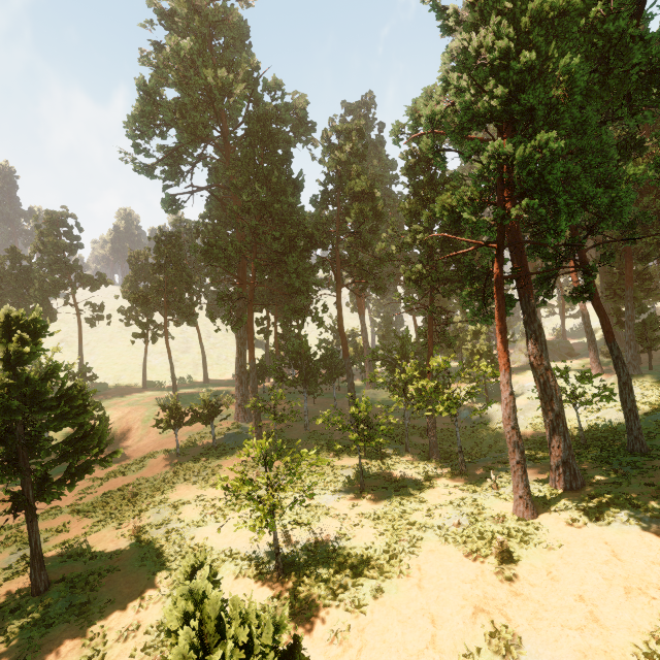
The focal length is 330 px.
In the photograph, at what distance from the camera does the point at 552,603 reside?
32.1 feet

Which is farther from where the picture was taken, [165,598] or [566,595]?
[165,598]

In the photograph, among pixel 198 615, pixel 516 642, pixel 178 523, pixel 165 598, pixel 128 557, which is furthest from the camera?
pixel 178 523

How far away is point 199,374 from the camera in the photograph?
66.9m

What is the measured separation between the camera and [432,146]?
563 inches

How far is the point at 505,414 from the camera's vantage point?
558 inches

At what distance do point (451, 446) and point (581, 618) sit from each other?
66.7 ft

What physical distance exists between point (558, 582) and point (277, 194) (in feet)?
101

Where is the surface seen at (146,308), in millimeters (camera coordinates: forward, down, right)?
(45938, -2943, -25481)

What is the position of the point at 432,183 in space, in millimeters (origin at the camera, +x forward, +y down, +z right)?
(24203, -10778, 7526)

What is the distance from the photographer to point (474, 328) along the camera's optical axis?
121 feet

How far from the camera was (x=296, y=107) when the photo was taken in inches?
1367

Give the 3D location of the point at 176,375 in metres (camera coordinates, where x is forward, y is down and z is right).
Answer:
(65.44, 9.10, -30.37)

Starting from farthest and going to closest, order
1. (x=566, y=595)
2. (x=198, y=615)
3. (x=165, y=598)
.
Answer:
(x=165, y=598), (x=566, y=595), (x=198, y=615)

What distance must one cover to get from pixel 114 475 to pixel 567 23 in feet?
127

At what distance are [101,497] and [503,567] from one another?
2550cm

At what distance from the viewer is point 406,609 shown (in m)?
10.3

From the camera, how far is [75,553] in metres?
15.2

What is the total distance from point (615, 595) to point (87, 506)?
2788cm

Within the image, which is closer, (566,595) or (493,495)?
(566,595)

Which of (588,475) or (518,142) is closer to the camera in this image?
(518,142)

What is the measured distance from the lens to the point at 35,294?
4962 cm

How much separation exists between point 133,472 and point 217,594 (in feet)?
99.6
